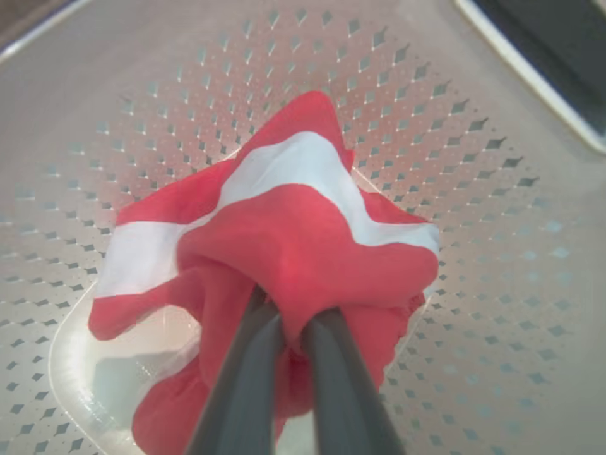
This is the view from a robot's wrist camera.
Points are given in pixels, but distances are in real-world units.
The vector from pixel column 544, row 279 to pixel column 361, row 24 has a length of 15cm.
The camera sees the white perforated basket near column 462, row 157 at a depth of 15cm.
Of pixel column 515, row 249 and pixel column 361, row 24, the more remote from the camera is pixel column 515, row 249.
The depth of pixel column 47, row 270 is 15cm.
